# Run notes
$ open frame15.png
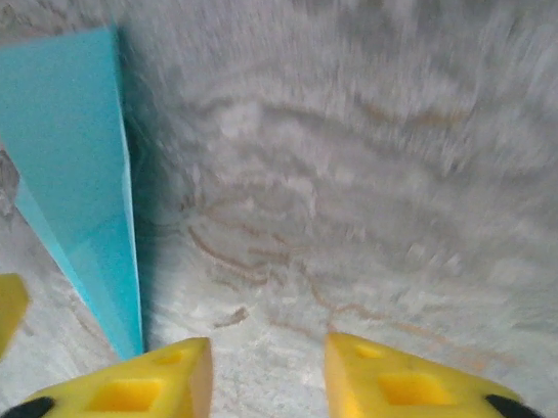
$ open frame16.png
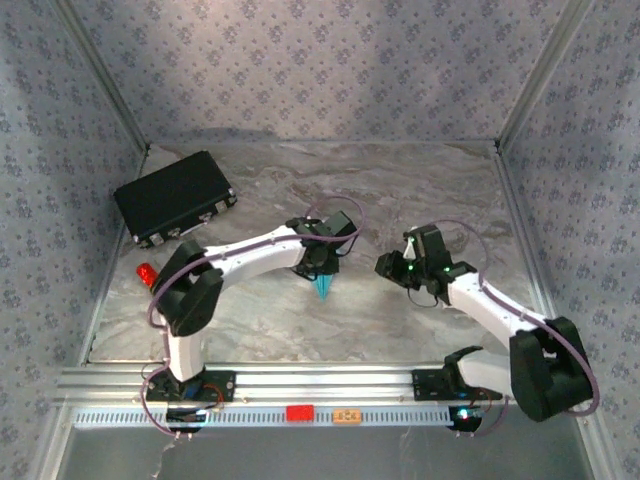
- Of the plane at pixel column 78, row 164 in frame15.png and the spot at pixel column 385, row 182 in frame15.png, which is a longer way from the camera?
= plane at pixel column 78, row 164 in frame15.png
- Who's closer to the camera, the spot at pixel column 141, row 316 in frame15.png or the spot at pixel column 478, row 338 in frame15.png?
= spot at pixel column 478, row 338 in frame15.png
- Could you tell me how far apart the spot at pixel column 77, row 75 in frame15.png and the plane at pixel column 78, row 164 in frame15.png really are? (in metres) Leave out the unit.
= 0.047
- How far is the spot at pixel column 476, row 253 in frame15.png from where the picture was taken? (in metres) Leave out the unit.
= 0.127
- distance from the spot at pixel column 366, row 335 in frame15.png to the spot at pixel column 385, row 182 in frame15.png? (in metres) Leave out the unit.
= 0.058
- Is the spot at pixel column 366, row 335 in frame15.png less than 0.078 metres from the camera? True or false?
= false
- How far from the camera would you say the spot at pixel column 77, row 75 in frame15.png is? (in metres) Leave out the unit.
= 0.205
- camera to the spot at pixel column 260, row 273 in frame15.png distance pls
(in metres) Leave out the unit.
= 0.177
